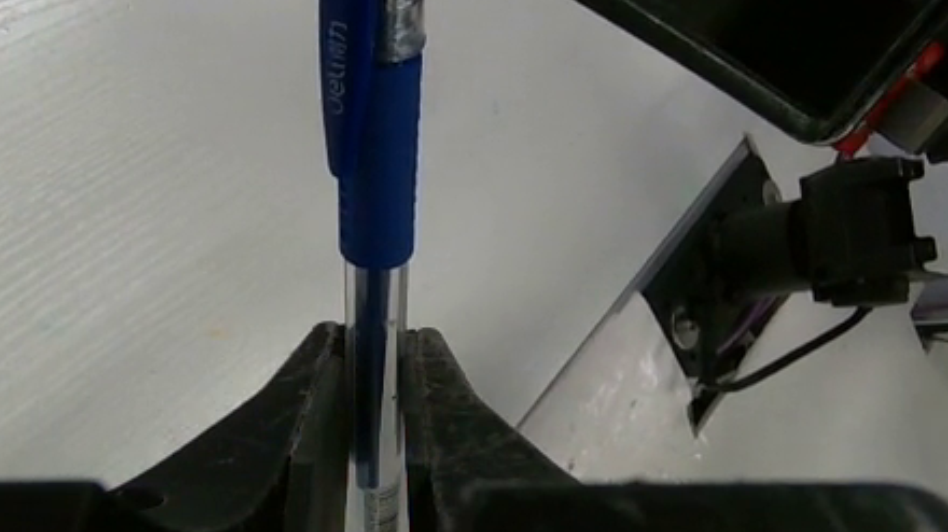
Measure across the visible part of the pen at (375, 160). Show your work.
Physical size ≈ 1.1 cm
Edge pixels: (329, 159), (415, 161)
Size in pixels = √((415 - 329)² + (161 - 159)²) = 86 px
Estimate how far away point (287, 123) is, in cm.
38.2
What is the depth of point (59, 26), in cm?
32.0
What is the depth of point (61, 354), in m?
0.303
